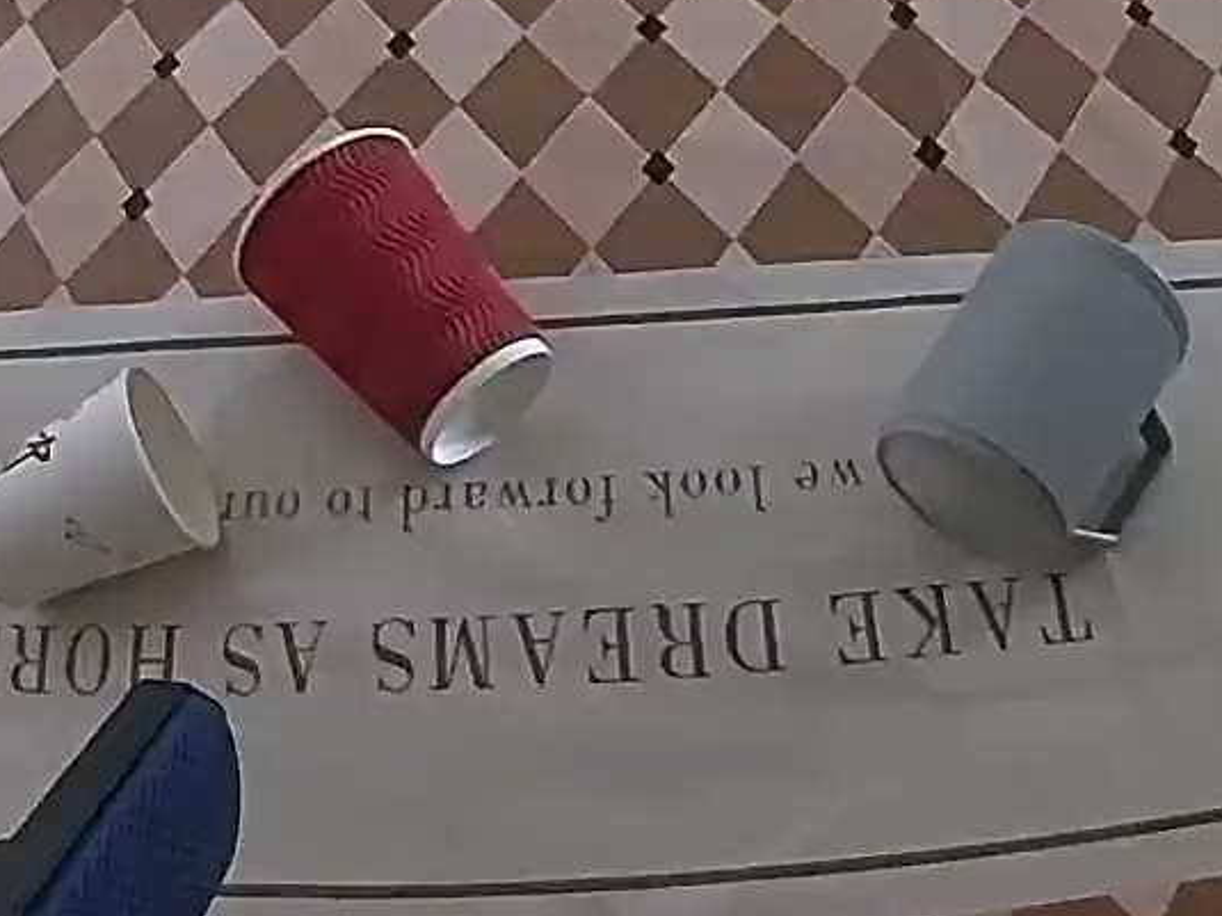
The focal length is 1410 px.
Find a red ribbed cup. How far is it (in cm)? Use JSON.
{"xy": [352, 252], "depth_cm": 50.0}
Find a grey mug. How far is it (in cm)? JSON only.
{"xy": [1026, 437], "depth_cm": 47.4}
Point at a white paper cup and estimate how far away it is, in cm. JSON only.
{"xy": [113, 489], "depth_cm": 45.6}
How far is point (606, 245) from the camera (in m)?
0.60
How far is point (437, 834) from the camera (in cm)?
46.1
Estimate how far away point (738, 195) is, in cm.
61.7
